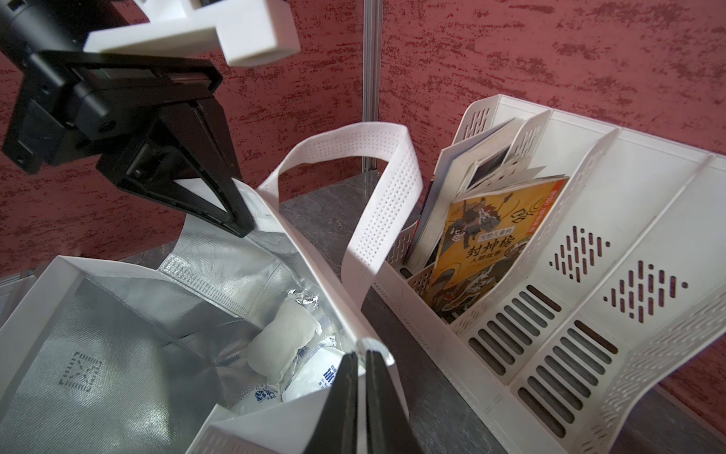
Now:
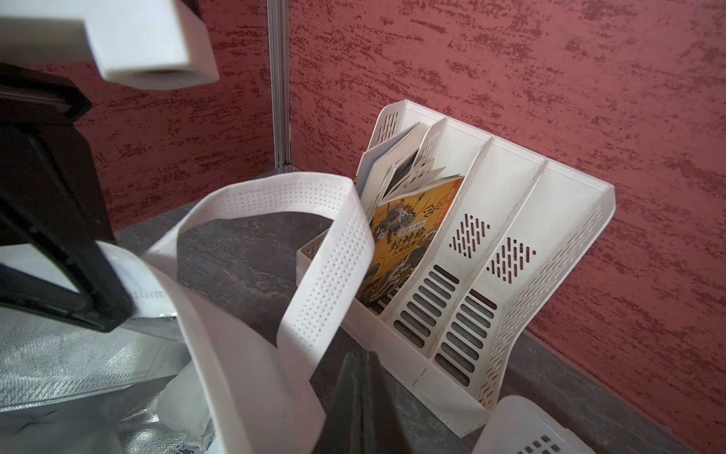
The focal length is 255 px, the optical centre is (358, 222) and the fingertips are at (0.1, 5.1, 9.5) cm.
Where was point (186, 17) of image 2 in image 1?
[274, 7]
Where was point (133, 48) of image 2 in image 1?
[242, 39]
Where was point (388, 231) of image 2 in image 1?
[464, 234]
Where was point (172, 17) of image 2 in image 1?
[264, 10]
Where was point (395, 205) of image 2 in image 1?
[473, 204]
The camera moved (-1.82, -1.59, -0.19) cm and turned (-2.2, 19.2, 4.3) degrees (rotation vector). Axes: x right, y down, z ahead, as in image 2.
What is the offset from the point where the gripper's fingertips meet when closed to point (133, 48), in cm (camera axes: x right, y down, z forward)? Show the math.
Match in image 1: (242, 39)
Lens distortion: small
With the camera's turn undone = (242, 39) rotated by (2.2, -19.2, -4.3) degrees = (87, -15)
Shift in y = -15 − 48 = -63 px
Pixels from centre = -15 − 222 = -237 px
Depth = (focal length × move down − pixels from centre × move ahead) ÷ shift = (255 × (-1.59) − (-237) × (-0.19)) ÷ (-63) = (-405.45 − 45.03) ÷ (-63) = -450.48 ÷ (-63) = 7.2 cm
Right of the camera ≈ -6.4 cm
Down from the camera ≈ -4.6 cm
Offset = (right, down, depth) − fingertips = (-6.4, -4.6, 7.2) − (0.1, 5.1, 9.5) = (-6.5, -9.7, -2.3) cm
Between the fingers? no
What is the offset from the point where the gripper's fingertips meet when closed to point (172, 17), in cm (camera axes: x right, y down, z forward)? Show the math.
Match in image 1: (264, 10)
Lens distortion: small
With the camera's turn undone = (264, 10) rotated by (2.2, -19.2, -4.3) degrees = (119, -47)
Shift in y = -47 − 17 = -64 px
Pixels from centre = -47 − 222 = -269 px
Depth = (focal length × move down − pixels from centre × move ahead) ÷ shift = (255 × (-1.59) − (-269) × (-0.19)) ÷ (-64) = (-405.45 − 51.11) ÷ (-64) = -456.56 ÷ (-64) = 7.1 cm
Right of the camera ≈ -5.2 cm
Down from the camera ≈ -5.4 cm
Offset = (right, down, depth) − fingertips = (-5.2, -5.4, 7.1) − (0.1, 5.1, 9.5) = (-5.3, -10.5, -2.4) cm
Between the fingers? no
